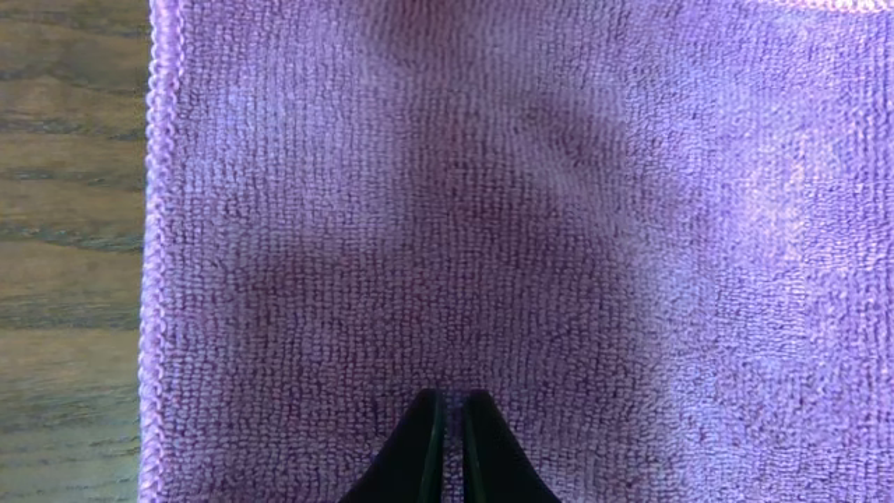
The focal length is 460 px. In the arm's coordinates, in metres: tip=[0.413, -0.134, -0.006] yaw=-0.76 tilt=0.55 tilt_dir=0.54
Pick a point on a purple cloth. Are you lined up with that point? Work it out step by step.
Purple cloth: at (538, 200)
Spot straight below the gripper: (445, 412)
Gap right in the picture ≈ 0.020 m
Gap up in the picture ≈ 0.045 m
Picture right, in the arm's axes = (cos(yaw), sin(yaw)) = (cos(-0.76), sin(-0.76)) = (0.725, -0.689)
Picture up, in the arm's axes = (-sin(yaw), cos(yaw)) = (0.689, 0.725)
Move = gap right × picture right + gap up × picture up = 0.020 × (0.725, -0.689) + 0.045 × (0.689, 0.725) = (0.046, 0.019) m
Target = tip + move = (0.413, -0.134) + (0.046, 0.019) = (0.459, -0.115) m
Length of the move = √(0.046² + 0.019²) = 0.050 m
Lined up (within 0.02 m)? 0.050 ≥ 0.02, so no
